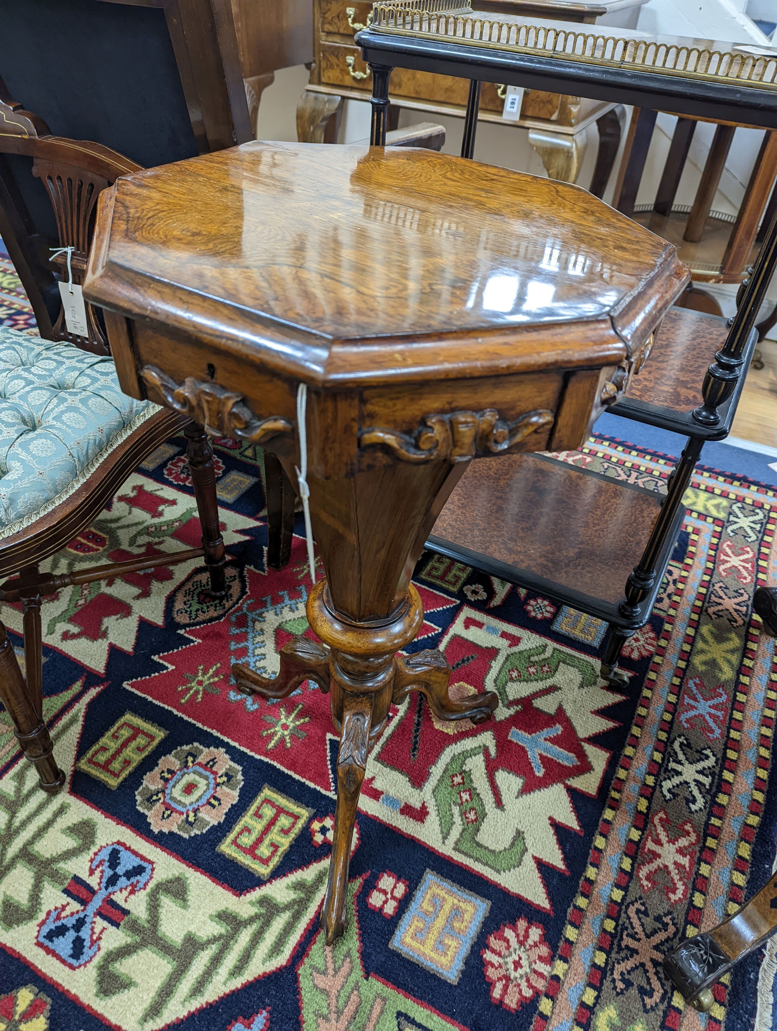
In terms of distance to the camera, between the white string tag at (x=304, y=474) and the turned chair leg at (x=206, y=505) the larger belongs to the turned chair leg.
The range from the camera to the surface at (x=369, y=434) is 71.8 centimeters.
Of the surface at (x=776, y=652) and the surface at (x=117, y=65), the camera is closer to the surface at (x=117, y=65).
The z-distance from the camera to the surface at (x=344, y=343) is 68.6 centimeters.
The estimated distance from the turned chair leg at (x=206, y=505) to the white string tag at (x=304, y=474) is 66.6 centimeters.
